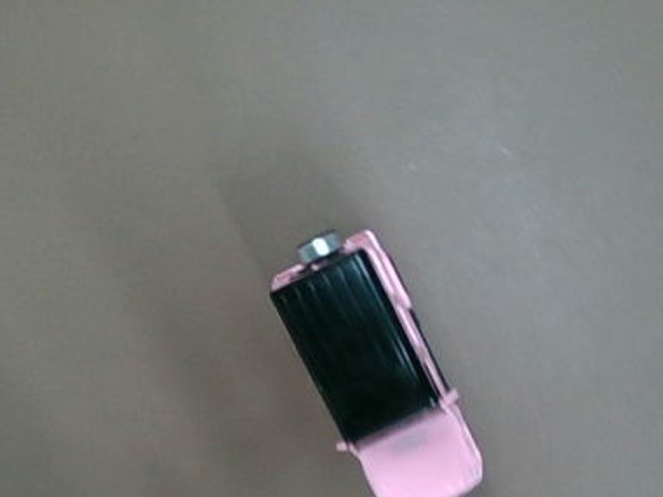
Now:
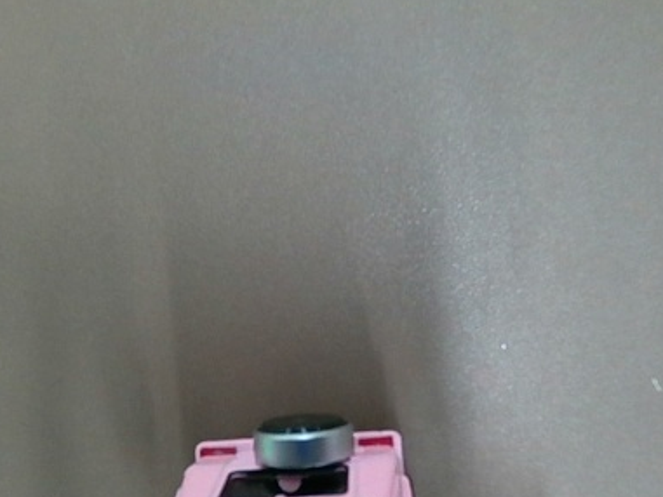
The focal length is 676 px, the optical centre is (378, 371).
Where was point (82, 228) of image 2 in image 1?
[171, 197]
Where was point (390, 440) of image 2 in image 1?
[365, 235]
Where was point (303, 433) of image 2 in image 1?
[315, 240]
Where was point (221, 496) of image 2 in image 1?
[289, 277]
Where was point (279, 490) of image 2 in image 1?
[313, 268]
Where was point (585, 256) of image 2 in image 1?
[434, 94]
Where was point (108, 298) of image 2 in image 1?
[199, 227]
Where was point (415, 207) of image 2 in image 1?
[332, 110]
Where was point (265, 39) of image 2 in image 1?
[219, 56]
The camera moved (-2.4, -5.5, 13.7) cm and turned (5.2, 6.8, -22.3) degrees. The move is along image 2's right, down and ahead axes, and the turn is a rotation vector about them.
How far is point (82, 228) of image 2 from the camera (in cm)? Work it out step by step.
Match in image 1: (171, 197)
Lens distortion: small
With the camera's turn undone = (171, 197) rotated by (-5.2, -6.8, 22.3) degrees = (160, 173)
Shift in x = 160 - 82 = 78 px
Pixels from centre = 160 - 378 = -218 px
Depth = (focal length * move right - pixels from centre * move ahead) / shift = (676 * (-2.4) - (-218) * 13.7) / 78 = (-1622.4 - (-2986.6)) / 78 = 1364.2 / 78 = 17.5 cm
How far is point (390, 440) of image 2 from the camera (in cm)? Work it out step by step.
Match in image 1: (365, 235)
Lens distortion: small
With the camera's turn undone = (365, 235) rotated by (-5.2, -6.8, 22.3) degrees = (328, 286)
Shift in y = 286 - 440 = -154 px
Pixels from centre = 286 - 371 = -85 px
Depth = (focal length * move down - pixels from centre * move ahead) / shift = (676 * (-5.5) - (-85) * 13.7) / (-154) = (-3718 - (-1164.5)) / (-154) = -2553.5 / (-154) = 16.6 cm
